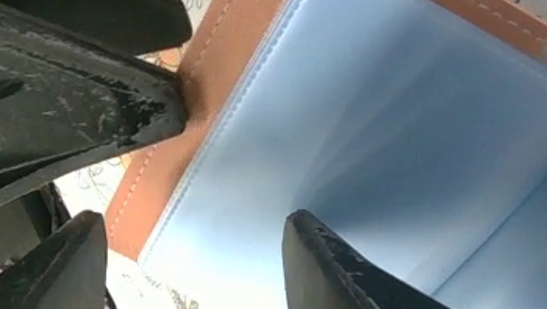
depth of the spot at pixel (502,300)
About 138 mm
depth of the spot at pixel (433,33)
About 127 mm
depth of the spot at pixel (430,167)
About 138 mm
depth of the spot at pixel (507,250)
About 138 mm
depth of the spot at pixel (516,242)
About 136 mm
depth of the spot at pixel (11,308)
About 86 mm
